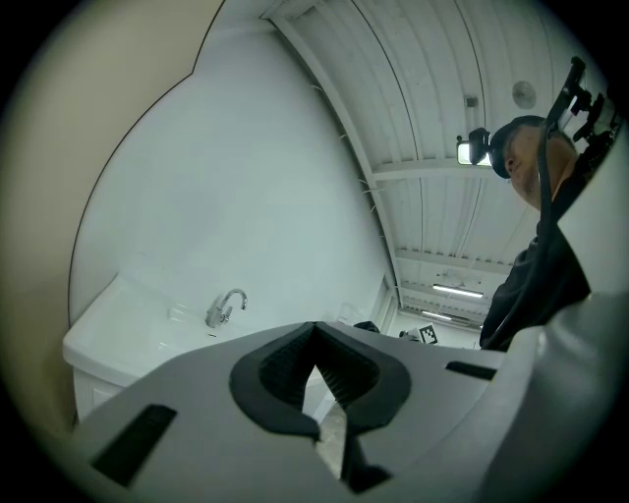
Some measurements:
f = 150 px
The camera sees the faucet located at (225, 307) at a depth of 0.77 m.
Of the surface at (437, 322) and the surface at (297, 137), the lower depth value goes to the surface at (297, 137).
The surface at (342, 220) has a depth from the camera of 1.59 m.
